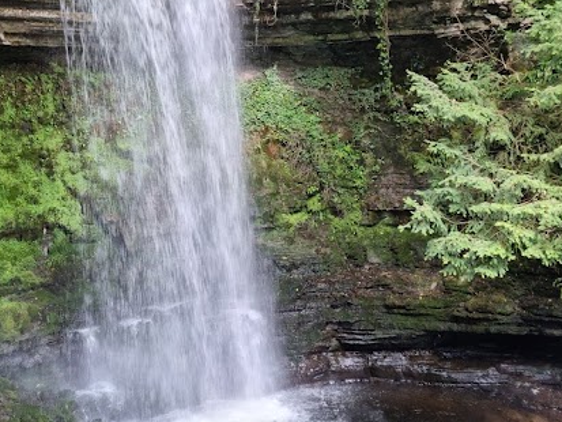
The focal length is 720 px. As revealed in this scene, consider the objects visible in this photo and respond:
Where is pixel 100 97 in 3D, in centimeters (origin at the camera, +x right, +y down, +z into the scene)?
(-237, -148, 907)

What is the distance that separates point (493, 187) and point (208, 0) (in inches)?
184

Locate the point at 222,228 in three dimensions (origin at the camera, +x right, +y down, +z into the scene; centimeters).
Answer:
(-83, 20, 1002)

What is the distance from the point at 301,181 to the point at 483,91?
9.93 ft

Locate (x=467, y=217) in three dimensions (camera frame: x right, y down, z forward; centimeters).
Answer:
(213, 3, 866)

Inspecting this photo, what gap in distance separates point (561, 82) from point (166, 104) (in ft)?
15.9

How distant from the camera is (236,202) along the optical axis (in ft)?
33.5

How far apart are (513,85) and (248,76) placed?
3887 millimetres

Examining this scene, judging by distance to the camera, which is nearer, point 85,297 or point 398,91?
point 85,297

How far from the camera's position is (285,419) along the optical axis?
9.06 metres

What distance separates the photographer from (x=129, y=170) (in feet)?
30.5

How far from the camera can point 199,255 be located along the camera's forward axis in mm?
9756

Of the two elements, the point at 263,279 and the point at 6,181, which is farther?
the point at 263,279

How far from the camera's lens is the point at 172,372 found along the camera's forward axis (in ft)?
30.7

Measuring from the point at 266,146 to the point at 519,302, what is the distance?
398 cm

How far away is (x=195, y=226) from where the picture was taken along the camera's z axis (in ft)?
32.0

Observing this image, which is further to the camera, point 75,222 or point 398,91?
point 398,91

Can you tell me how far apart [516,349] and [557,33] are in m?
4.45

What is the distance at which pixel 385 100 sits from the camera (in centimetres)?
1095

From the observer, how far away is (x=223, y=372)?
9688mm

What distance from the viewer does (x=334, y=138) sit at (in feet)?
35.8
